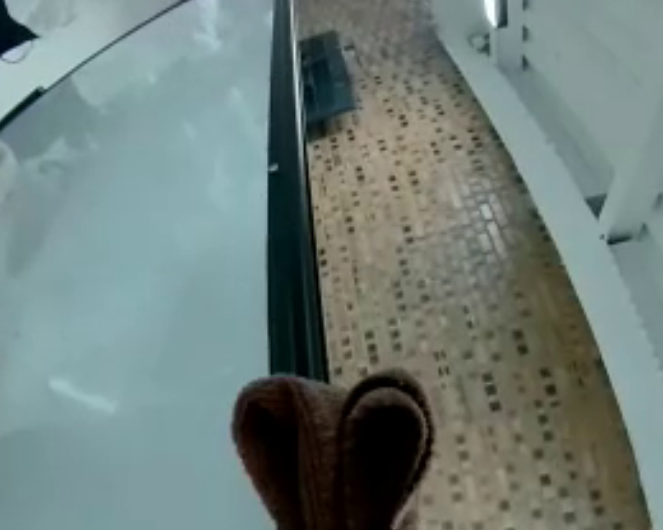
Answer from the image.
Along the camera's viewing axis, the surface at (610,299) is 1.526 m out.
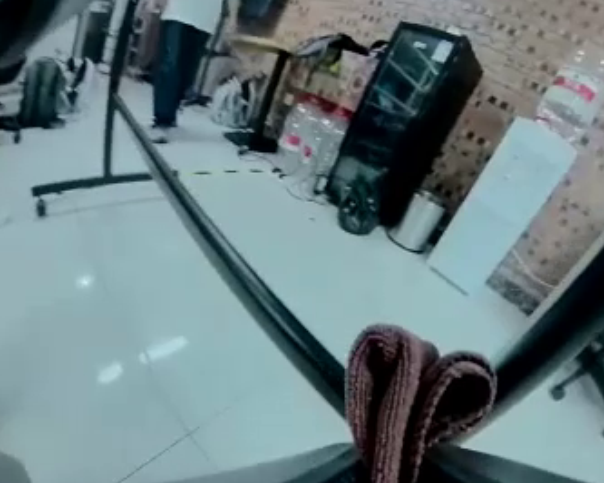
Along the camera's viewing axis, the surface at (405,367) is 0.083 m out.
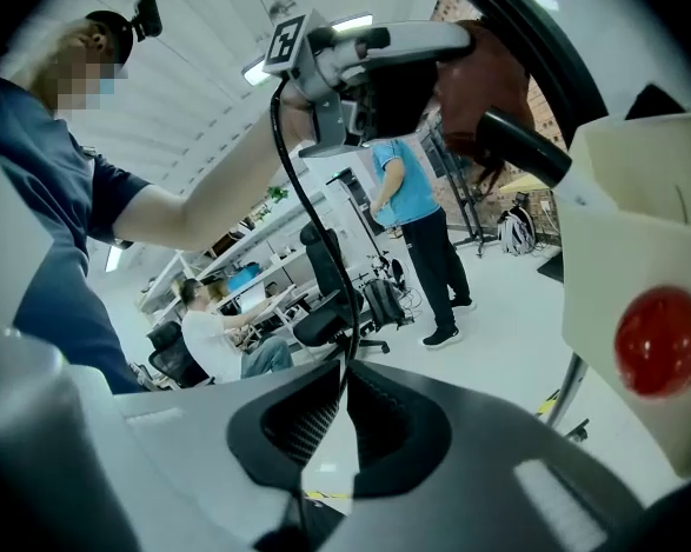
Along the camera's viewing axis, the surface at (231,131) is 1.612 m out.
